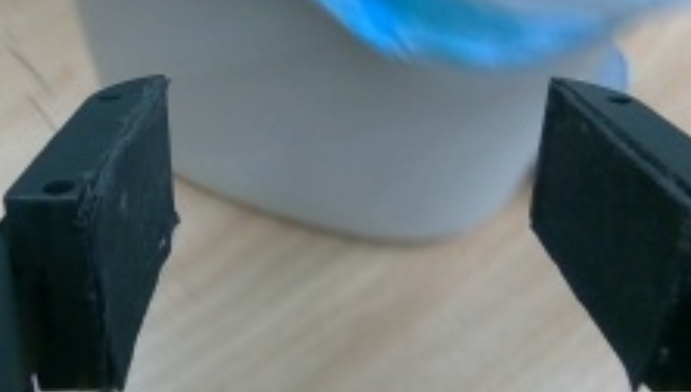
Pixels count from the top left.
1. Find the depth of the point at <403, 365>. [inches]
In camera coordinates, the point at <403, 365> has a depth of 10 inches.
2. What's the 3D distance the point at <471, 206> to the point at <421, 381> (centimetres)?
From the point at <471, 206> to the point at <421, 381> it is 6 centimetres.
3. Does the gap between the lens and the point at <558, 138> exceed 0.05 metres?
Yes.
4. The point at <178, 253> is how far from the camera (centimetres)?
The range from the camera to the point at <178, 253> is 26 centimetres.
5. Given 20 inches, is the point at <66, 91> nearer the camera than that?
Yes.
